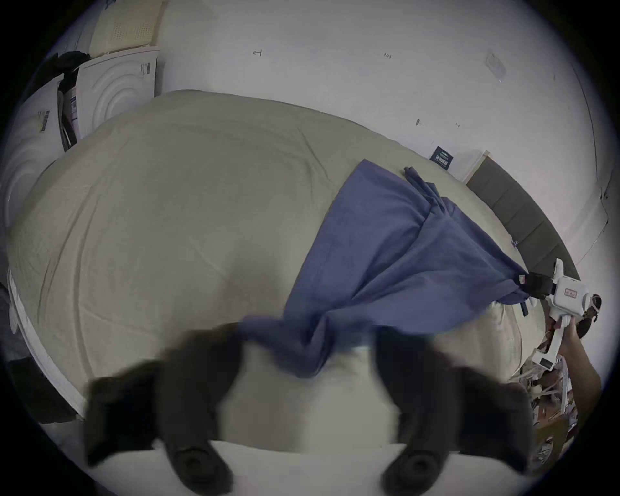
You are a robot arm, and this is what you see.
Q: From the viewpoint of this shot, is point [153, 220] under 300 millimeters away?
A: Yes.
Q: Depth check: which is nearer the camera, point [247, 141] or point [196, 176]?
A: Point [196, 176].
Q: Tell me the distance from the viewpoint to point [359, 195].
A: 273 millimeters.
Q: Which is the closer of the two, point [285, 168] or point [371, 264]?
A: Point [371, 264].
Q: What distance is point [279, 149] from the camera at?
A: 305 millimeters.
